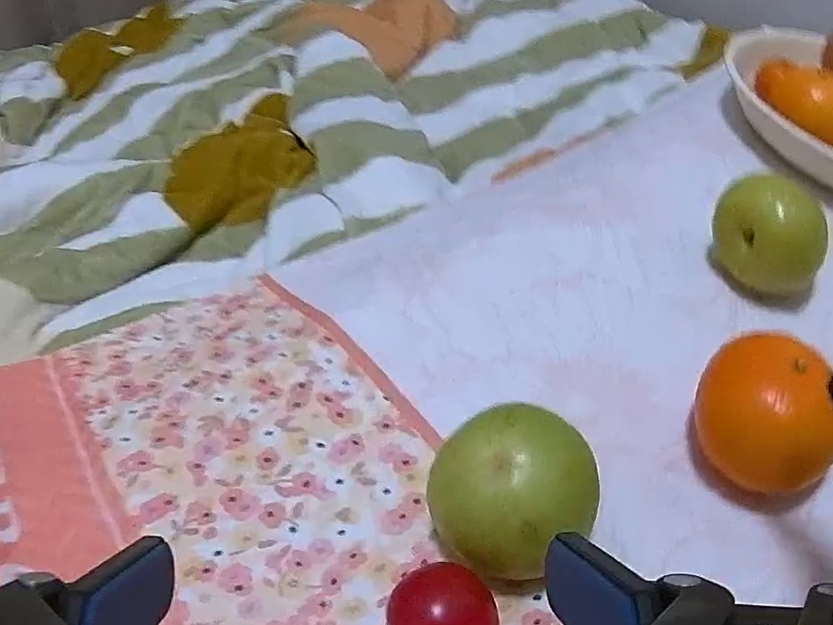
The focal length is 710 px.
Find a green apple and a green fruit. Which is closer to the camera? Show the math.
Green apple: pixel (769, 221), depth ≈ 25.0 cm
Green fruit: pixel (512, 480), depth ≈ 18.9 cm
Depths: 18.9 < 25.0
Closer to the camera: green fruit
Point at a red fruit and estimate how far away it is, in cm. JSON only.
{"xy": [440, 612], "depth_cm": 18.7}
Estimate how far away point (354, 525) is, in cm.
23.2
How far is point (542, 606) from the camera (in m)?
0.207
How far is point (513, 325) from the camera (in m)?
0.281
